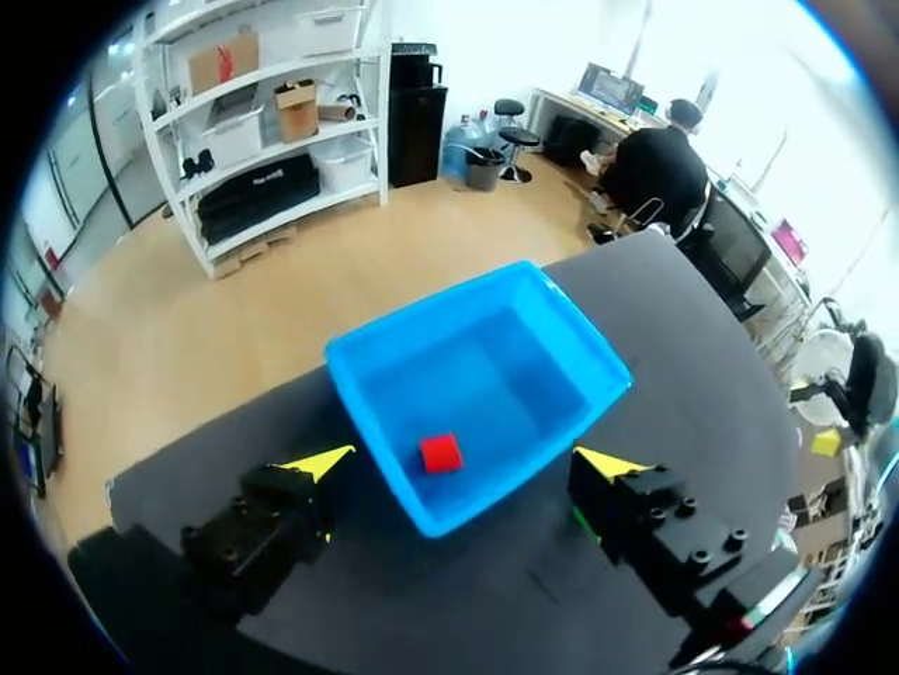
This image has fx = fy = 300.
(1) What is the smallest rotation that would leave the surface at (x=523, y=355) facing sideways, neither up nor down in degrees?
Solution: 88°
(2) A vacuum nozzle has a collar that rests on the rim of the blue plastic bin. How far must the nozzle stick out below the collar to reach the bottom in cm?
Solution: 7 cm
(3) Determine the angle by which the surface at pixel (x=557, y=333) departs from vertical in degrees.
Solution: 3°
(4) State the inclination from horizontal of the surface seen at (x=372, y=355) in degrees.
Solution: 86°
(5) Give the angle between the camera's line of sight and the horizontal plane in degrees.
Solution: 57°
